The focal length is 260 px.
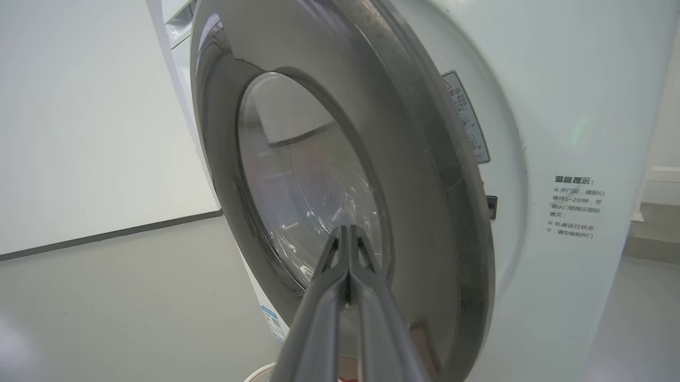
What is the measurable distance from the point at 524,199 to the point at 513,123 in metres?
0.071

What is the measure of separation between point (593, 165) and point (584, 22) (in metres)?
0.100

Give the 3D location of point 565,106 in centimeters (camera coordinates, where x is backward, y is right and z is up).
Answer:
(-18.9, 16.9, 7.9)

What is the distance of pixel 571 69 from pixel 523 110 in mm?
39

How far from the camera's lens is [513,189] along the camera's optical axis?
0.811 feet

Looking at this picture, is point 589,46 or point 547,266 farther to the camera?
point 547,266

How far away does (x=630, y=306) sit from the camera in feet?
2.122

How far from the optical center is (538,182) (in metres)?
0.221

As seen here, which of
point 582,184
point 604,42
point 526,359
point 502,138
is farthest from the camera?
point 526,359

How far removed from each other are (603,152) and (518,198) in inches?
2.90

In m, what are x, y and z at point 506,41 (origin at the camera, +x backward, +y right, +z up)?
(-0.196, 0.129, 0.131)

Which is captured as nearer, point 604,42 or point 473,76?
point 604,42

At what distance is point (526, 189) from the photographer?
0.238 metres

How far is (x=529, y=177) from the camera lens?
0.744ft

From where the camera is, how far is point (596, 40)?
6.45 inches

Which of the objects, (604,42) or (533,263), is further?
(533,263)

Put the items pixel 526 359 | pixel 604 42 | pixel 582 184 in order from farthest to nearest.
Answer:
pixel 526 359
pixel 582 184
pixel 604 42

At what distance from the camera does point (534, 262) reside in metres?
0.249

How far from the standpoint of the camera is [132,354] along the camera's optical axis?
856 millimetres

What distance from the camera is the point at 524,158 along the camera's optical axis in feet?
0.755

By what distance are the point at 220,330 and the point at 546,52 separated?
1042 millimetres

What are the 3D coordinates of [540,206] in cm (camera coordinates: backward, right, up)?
(-22.8, 17.8, 0.5)

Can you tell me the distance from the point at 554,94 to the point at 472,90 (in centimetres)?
6.7
